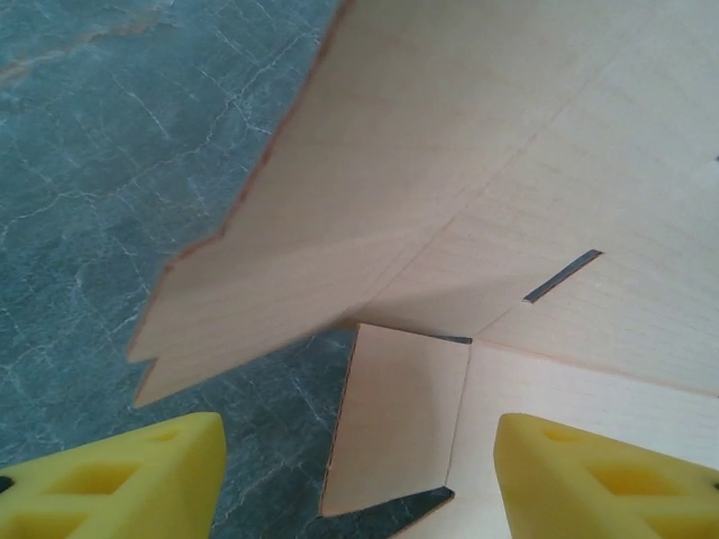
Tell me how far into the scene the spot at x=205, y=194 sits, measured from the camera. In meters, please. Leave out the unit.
0.159
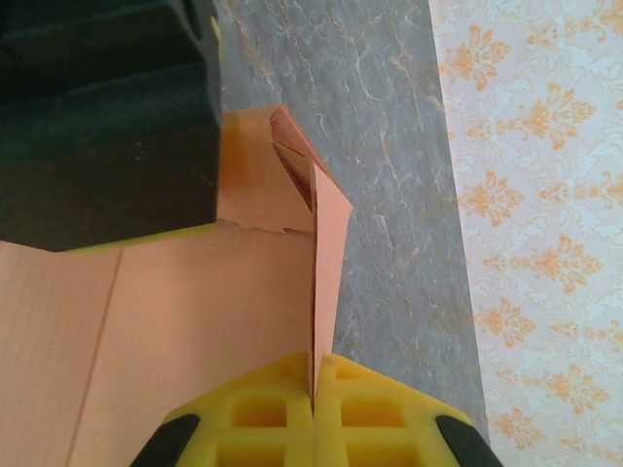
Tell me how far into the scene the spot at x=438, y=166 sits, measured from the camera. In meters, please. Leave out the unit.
0.385
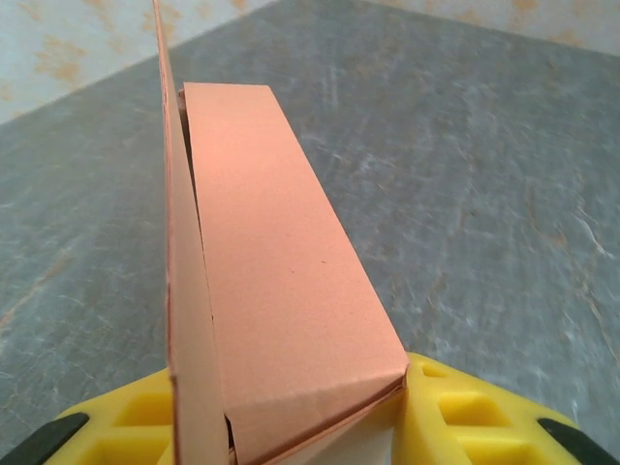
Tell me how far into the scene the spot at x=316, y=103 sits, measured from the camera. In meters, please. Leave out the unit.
0.425
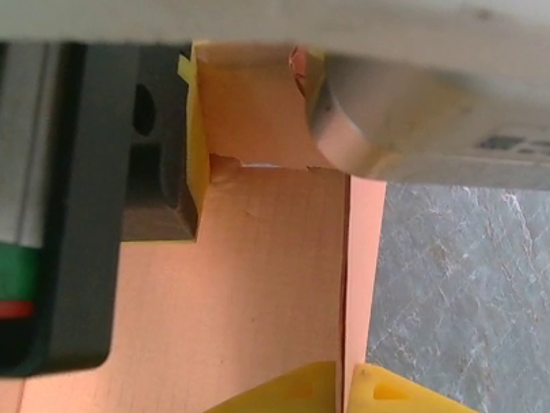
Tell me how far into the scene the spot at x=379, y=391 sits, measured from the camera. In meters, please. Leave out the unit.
0.080
